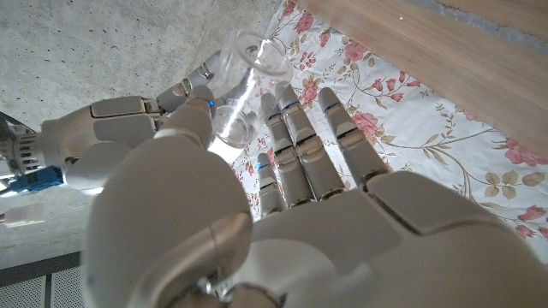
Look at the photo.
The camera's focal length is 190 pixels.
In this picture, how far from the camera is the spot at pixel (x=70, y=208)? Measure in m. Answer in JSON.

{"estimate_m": 0.850}

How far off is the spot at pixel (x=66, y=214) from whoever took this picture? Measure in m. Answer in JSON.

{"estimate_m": 0.855}

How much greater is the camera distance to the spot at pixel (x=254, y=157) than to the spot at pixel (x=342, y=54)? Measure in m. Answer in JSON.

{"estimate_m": 0.226}

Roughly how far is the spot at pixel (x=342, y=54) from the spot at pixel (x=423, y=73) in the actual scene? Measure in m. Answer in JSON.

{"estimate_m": 0.232}

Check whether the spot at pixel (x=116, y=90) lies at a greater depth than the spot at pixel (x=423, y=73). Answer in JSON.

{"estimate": true}

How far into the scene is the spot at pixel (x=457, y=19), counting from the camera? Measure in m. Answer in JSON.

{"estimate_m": 0.182}

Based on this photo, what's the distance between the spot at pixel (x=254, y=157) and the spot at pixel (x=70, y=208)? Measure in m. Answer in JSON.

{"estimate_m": 0.861}

